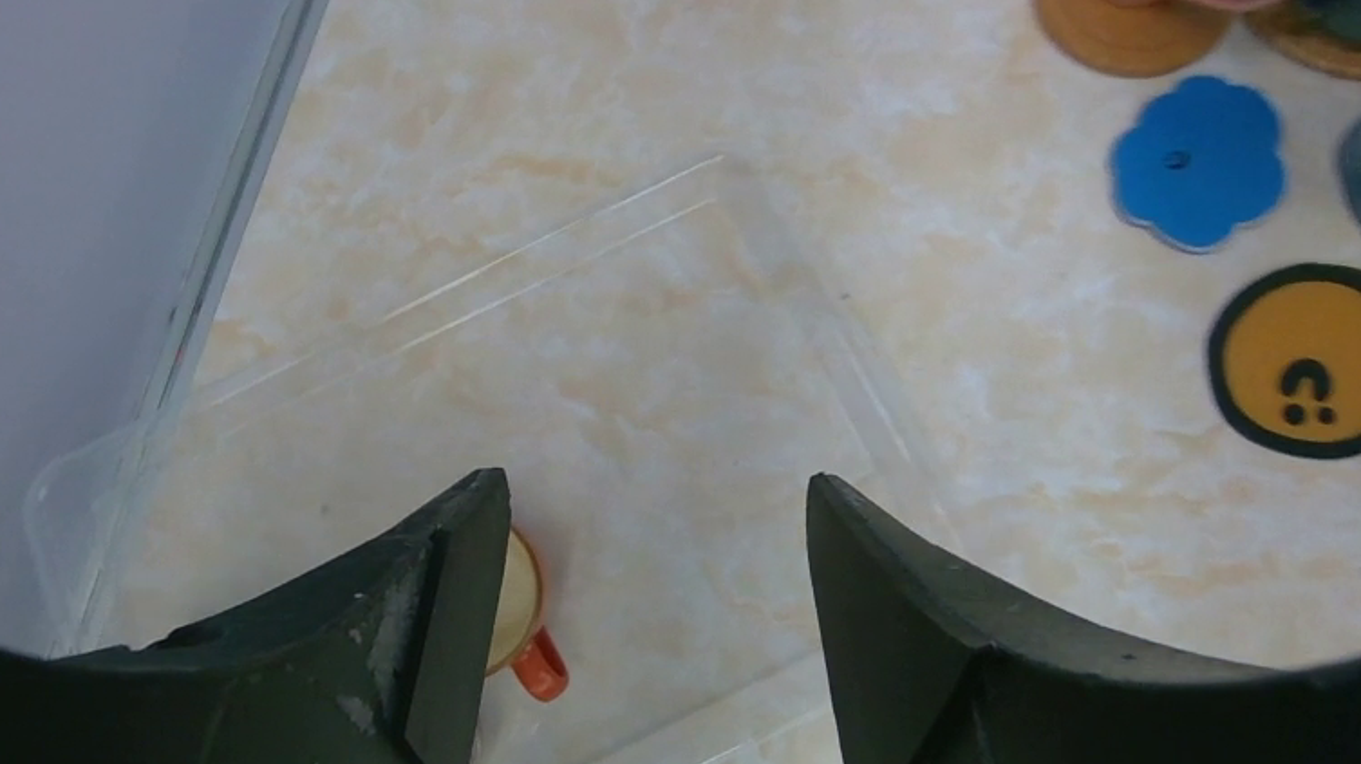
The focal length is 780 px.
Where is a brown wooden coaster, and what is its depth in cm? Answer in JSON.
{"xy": [1135, 42], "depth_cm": 36.7}
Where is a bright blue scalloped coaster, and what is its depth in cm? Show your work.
Position in the image: (1199, 177)
Edge pixels: (1121, 216), (1276, 112)
Apparent size = sqrt((1276 - 1121)^2 + (216 - 112)^2) = 187 px
Real size: about 8.9 cm
Distance from the camera = focal length * real size / apparent size = 780 * 8.9 / 187 = 37.1 cm
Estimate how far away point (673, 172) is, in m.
0.38
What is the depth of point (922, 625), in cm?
8.2
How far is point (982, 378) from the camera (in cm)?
34.6
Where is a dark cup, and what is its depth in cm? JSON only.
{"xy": [1358, 18], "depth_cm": 33.6}
